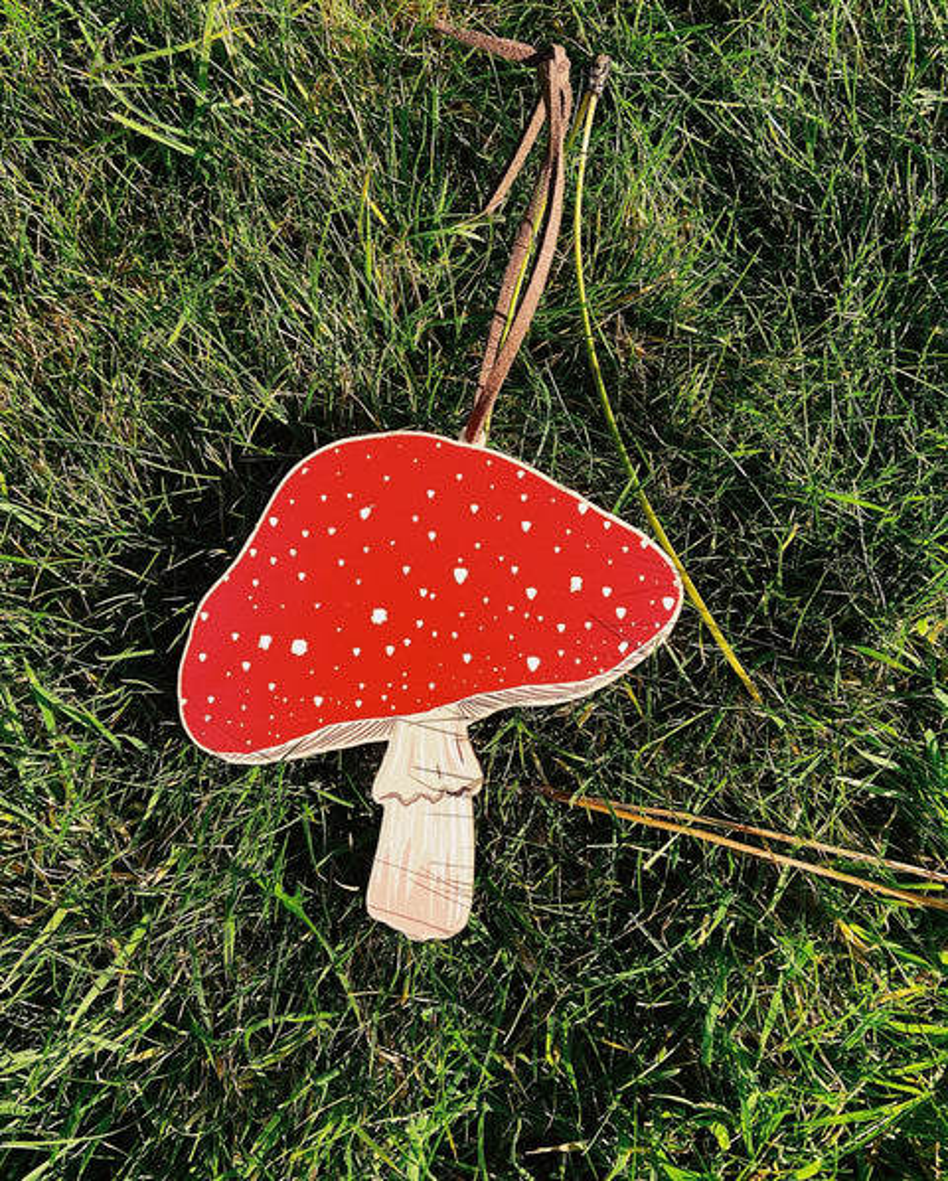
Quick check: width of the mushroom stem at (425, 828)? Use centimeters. 1.9 cm
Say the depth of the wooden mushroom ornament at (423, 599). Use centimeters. It's 29.1 cm away.
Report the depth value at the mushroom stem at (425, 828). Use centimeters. Estimated at 30.9 cm.
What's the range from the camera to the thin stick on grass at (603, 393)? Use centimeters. It's about 32.5 cm away.
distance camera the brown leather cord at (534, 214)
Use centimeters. It's about 30.8 cm away.
